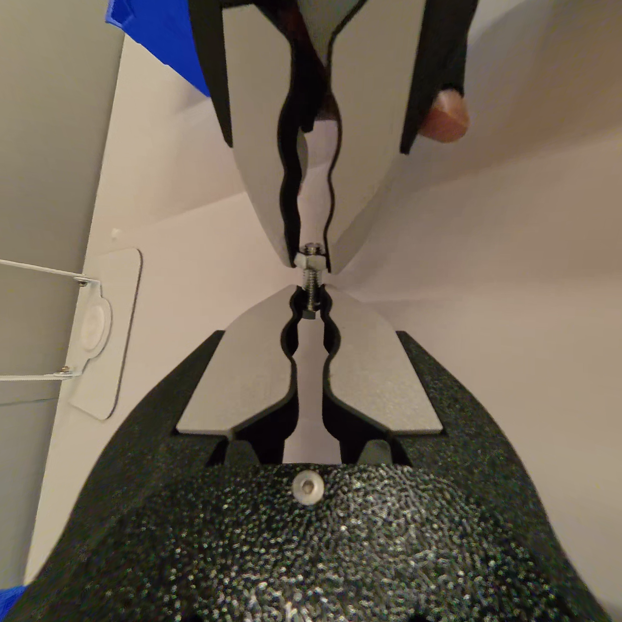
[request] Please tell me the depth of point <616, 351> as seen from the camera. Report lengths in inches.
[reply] Point <616, 351> sits about 4.4 inches away.
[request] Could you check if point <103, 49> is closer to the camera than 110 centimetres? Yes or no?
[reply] yes
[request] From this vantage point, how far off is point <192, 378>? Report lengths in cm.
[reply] 7.7 centimetres from the camera.
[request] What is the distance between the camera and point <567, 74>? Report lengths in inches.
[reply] Depth: 5.4 inches.
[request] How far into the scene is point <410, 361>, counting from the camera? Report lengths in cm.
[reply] 8.4 centimetres from the camera.
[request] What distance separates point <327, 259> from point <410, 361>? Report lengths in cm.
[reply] They're about 5.9 centimetres apart.
